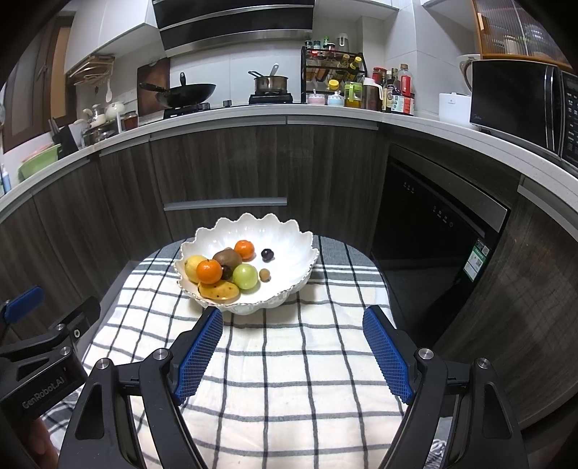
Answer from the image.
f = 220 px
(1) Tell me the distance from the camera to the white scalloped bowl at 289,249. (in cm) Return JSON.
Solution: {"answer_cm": 50.1}
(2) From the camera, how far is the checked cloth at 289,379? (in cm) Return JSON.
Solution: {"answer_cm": 28.3}
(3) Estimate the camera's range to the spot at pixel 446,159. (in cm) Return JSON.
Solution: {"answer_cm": 42.6}
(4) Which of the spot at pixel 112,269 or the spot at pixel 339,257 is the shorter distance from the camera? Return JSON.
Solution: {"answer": "spot at pixel 339,257"}
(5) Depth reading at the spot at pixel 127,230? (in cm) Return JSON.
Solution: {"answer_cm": 98.8}
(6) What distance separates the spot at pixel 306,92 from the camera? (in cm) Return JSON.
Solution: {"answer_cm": 93.4}
